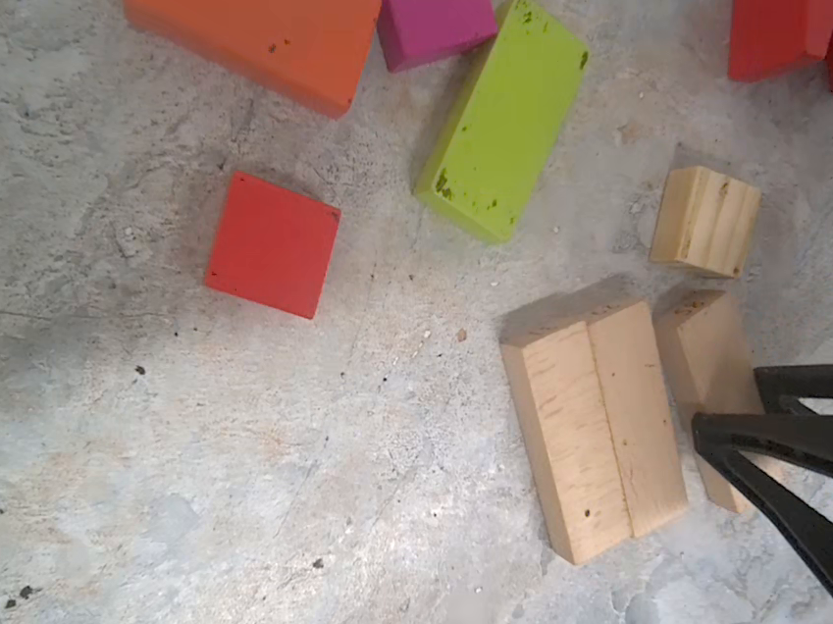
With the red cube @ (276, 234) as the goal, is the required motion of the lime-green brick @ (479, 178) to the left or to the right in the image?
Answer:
left
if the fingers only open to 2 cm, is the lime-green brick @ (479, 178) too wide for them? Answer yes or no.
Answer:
yes
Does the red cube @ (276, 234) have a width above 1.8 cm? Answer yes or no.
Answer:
yes
